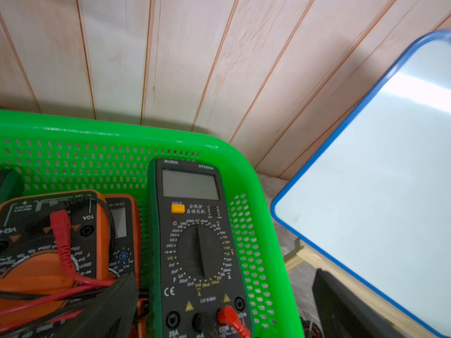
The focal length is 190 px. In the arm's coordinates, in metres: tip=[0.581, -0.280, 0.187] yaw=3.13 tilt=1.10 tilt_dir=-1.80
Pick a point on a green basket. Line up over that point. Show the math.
Green basket: at (76, 125)
Spot straight below the gripper: (191, 290)
Gap right in the image: about -0.122 m
Gap up in the image: about 0.124 m
Image right, in the arm's axes = (cos(yaw), sin(yaw)) = (cos(3.13), sin(3.13)) = (-1.000, 0.012)
Image up, in the arm's axes = (-sin(yaw), cos(yaw)) = (-0.012, -1.000)
Move = gap right * image right + gap up * image up = -0.122 * (-1.000, 0.012) + 0.124 * (-0.012, -1.000) = (0.121, -0.125) m
New position = tip + move = (0.581, -0.280) + (0.121, -0.125) = (0.702, -0.405) m
Distance to move = sqrt(0.121^2 + (-0.125)^2) = 0.174 m
Lined up to begin with (within 0.02 m)? 0.174 >= 0.02, so no
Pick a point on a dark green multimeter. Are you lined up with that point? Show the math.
Dark green multimeter: at (196, 239)
Spot straight below the gripper: (191, 290)
Gap right in the image: about 0.003 m
Gap up in the image: about 0.037 m
Image right, in the arm's axes = (cos(yaw), sin(yaw)) = (cos(3.13), sin(3.13)) = (-1.000, 0.012)
Image up, in the arm's axes = (-sin(yaw), cos(yaw)) = (-0.012, -1.000)
Move = gap right * image right + gap up * image up = 0.003 * (-1.000, 0.012) + 0.037 * (-0.012, -1.000) = (-0.003, -0.037) m
New position = tip + move = (0.581, -0.280) + (-0.003, -0.037) = (0.578, -0.317) m
Distance to move = sqrt((-0.003)^2 + (-0.037)^2) = 0.037 m
Lined up (within 0.02 m)? 0.037 >= 0.02, so no
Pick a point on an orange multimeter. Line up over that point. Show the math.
Orange multimeter: at (41, 251)
Spot straight below the gripper: (191, 290)
Gap right in the image: about -0.108 m
Gap up in the image: about 0.021 m
Image right, in the arm's axes = (cos(yaw), sin(yaw)) = (cos(3.13), sin(3.13)) = (-1.000, 0.012)
Image up, in the arm's axes = (-sin(yaw), cos(yaw)) = (-0.012, -1.000)
Move = gap right * image right + gap up * image up = -0.108 * (-1.000, 0.012) + 0.021 * (-0.012, -1.000) = (0.108, -0.022) m
New position = tip + move = (0.581, -0.280) + (0.108, -0.022) = (0.689, -0.302) m
Distance to move = sqrt(0.108^2 + (-0.022)^2) = 0.110 m
Lined up to begin with (within 0.02 m)? 0.110 >= 0.02, so no
